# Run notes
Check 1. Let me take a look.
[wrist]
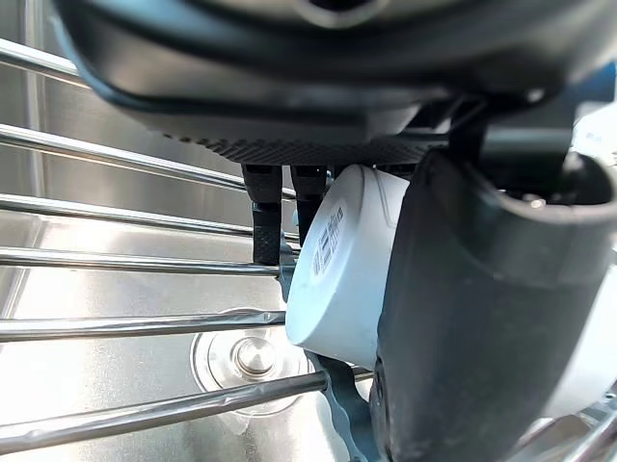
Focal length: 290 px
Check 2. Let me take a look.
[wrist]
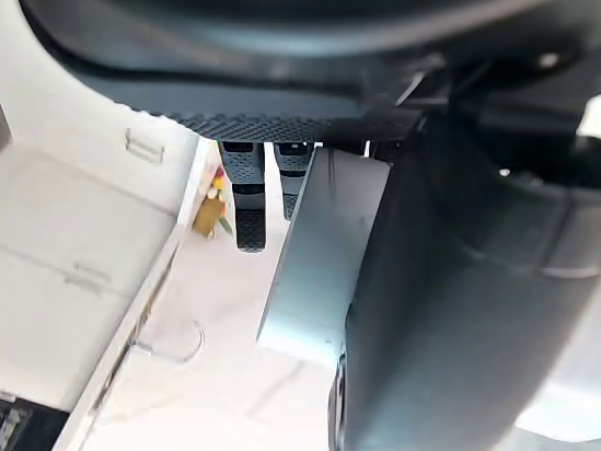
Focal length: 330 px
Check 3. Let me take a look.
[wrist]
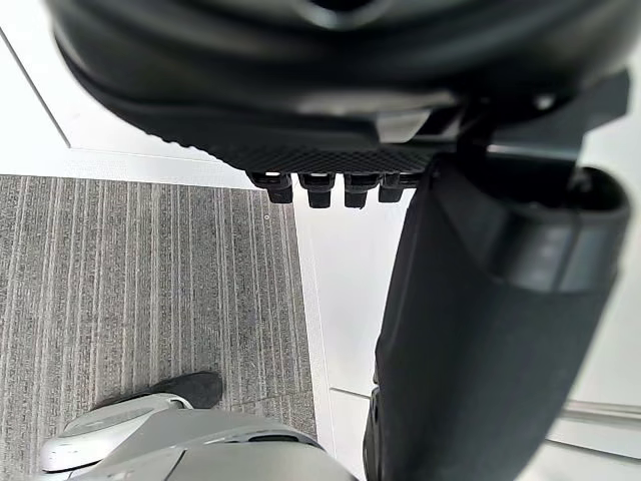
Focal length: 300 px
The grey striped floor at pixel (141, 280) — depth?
550 millimetres
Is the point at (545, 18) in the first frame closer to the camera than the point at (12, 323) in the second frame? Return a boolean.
True
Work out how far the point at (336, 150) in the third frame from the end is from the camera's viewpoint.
76 millimetres
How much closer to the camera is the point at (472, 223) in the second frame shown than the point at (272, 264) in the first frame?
104 millimetres
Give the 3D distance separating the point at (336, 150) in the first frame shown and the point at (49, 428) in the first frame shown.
162 millimetres
